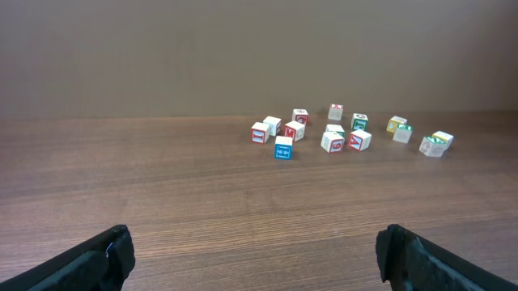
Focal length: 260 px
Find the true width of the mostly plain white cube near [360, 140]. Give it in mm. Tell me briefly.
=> The real width of the mostly plain white cube near [360, 140] is roughly 41 mm.
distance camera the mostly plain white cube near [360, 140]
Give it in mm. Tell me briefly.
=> Looking through the camera, the mostly plain white cube near [360, 140] is about 506 mm away.
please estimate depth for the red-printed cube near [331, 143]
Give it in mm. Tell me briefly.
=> The red-printed cube near [331, 143] lies at roughly 496 mm from the camera.
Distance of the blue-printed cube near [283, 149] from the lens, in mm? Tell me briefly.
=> The blue-printed cube near [283, 149] is at a depth of 461 mm.
